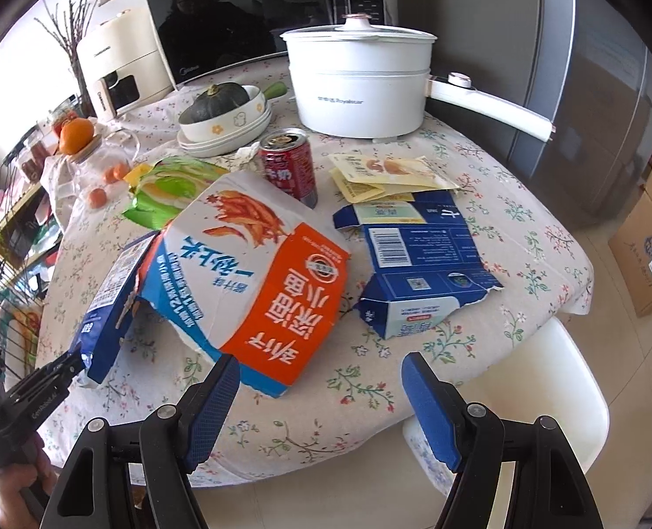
Input: Answer this for the image: the spot at <393, 373> closer to the camera than the spot at <533, 379>?
Output: Yep.
Input: What is the depth value of the spot at <250, 339>?
Output: 16.3 cm.
Input: Quick one: depth of the spot at <269, 429>?
Output: 16.9 cm.
Input: Say the depth of the spot at <489, 364>.
Output: 18.6 cm.
Input: From where this photo was taken, how far away is the spot at <311, 103>?
Output: 35.1 cm.
Input: How far does the spot at <449, 410> lie from the point of view of this shot?
Output: 7.0 cm.
